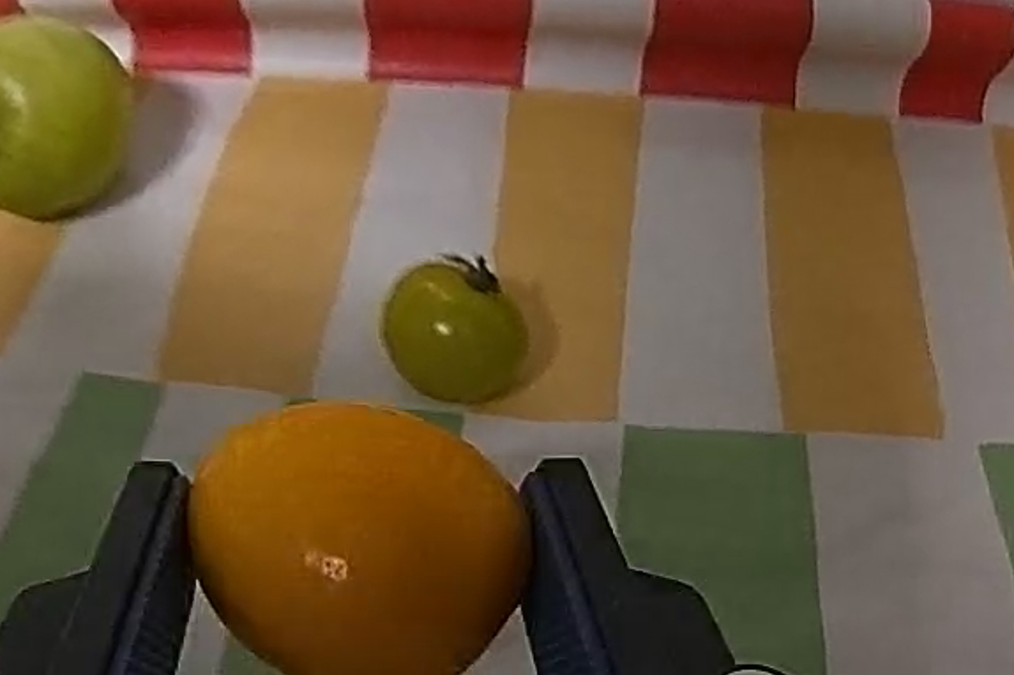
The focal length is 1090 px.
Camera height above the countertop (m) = 0.18
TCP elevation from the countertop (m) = 0.07
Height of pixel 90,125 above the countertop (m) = 0.03
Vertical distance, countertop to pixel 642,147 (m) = 0.00
